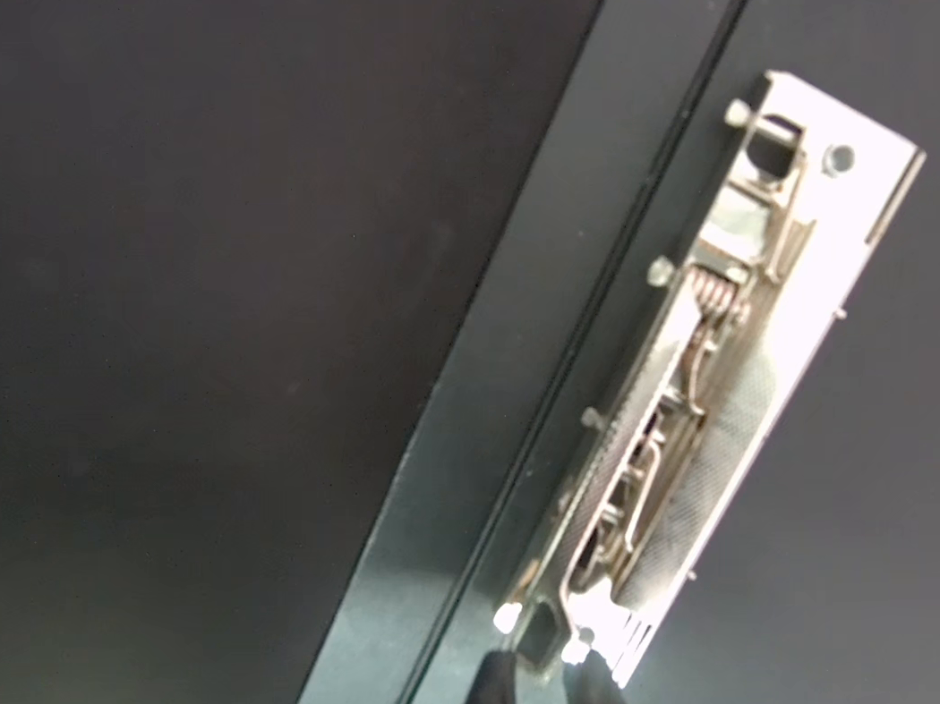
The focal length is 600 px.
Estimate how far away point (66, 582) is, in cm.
11.3
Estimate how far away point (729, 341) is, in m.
0.096
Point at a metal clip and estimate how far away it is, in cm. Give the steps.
Pixel: (817, 178)
Opposite edges: (549, 671), (841, 104)
Span in the image = sqrt((841 - 549)^2 + (671 - 104)^2) = 638 px
True span: about 9.6 cm
Distance = focal length * true span / span in the image = 600 * 9.6 / 638 = 9.0 cm
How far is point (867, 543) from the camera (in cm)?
11.0
